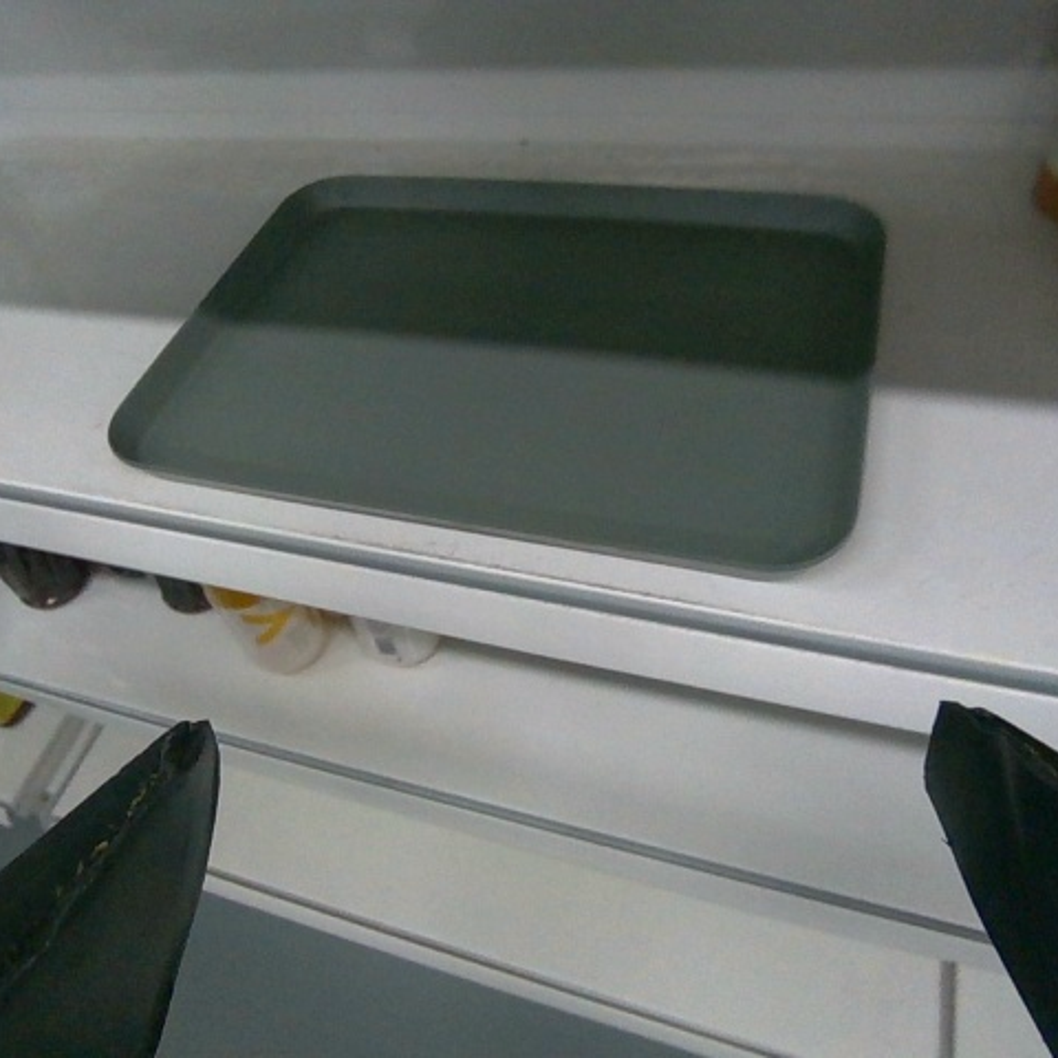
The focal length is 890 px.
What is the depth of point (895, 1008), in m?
0.677
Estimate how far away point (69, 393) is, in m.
0.484
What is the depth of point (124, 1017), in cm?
8.0
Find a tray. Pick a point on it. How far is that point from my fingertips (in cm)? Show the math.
Where the fingertips would meet: at (568, 748), depth ~ 10.1 cm
Tray: at (576, 364), depth ~ 43.5 cm
Forward = object depth - fingertip depth = 43.5 - 10.1 = 33.4 cm
Right of the fingertips ~ 3.3 cm
Down from the fingertips ~ -11.3 cm
Straight-line distance = sqrt(forward**2 + right**2 + down**2) = sqrt(33.4**2 + 3.3**2 + (-11.3)**2) = 35.4 cm
